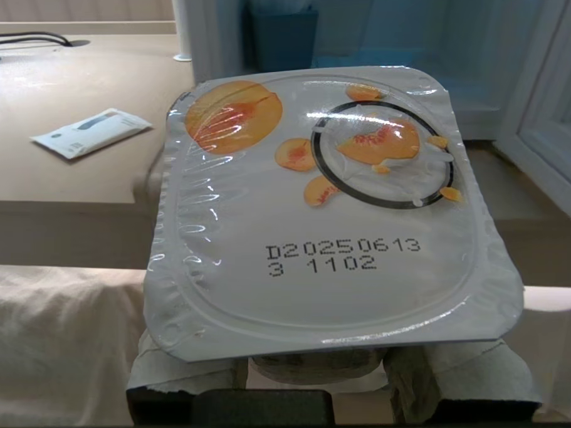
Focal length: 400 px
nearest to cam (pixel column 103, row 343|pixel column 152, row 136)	Pixel column 152, row 136.
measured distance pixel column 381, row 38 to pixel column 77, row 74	0.521 m.
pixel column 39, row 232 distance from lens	0.425 m.
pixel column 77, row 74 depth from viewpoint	0.713 m.
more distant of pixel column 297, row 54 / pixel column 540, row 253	Pixel column 297, row 54.
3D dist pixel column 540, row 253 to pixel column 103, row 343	0.656 m.
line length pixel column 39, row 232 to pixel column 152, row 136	0.173 m.
